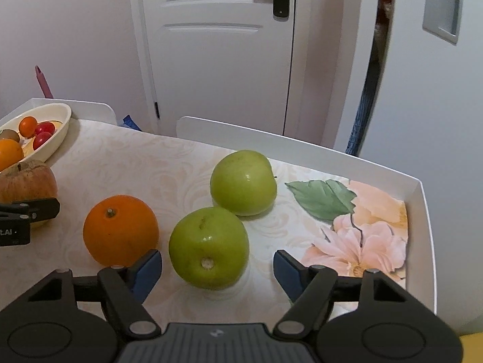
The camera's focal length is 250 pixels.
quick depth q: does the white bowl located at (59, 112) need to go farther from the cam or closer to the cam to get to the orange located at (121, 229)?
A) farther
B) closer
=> B
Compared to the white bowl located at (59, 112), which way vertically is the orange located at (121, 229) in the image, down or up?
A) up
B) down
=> B
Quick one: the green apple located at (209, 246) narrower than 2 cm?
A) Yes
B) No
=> B
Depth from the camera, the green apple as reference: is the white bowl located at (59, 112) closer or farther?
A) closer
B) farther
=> B
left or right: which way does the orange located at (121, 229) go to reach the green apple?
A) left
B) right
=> B
